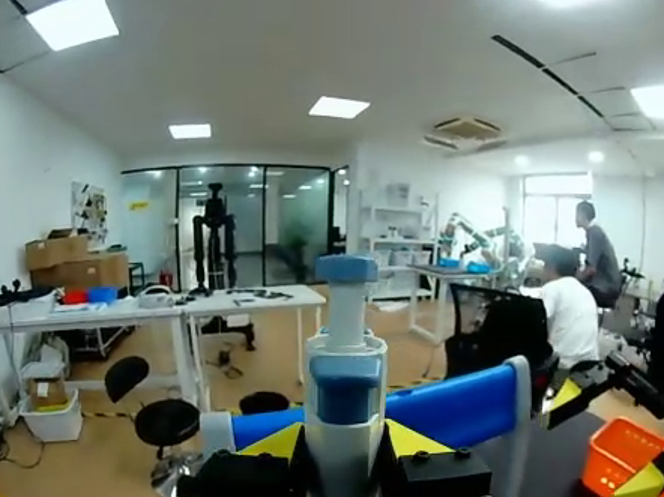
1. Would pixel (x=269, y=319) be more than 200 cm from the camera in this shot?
Yes
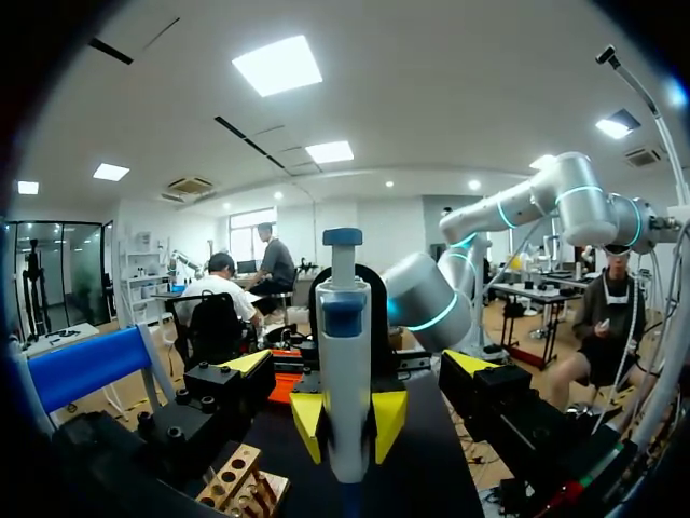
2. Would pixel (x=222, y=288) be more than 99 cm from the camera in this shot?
Yes
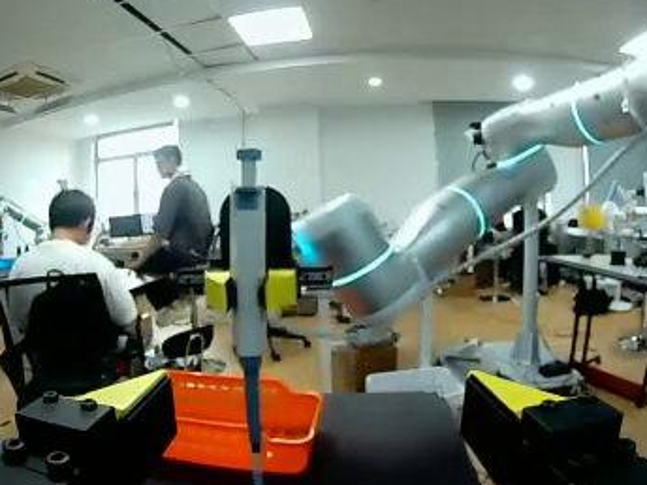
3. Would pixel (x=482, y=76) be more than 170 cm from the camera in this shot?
Yes
